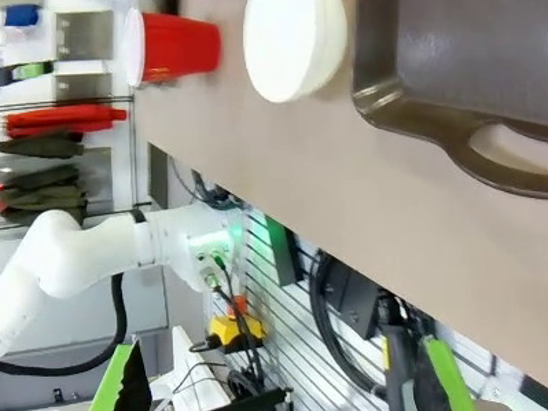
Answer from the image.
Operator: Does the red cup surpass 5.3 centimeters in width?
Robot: yes
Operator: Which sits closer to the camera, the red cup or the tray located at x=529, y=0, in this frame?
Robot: the tray
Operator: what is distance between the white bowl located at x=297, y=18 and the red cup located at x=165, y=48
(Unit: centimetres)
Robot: 26.2 centimeters
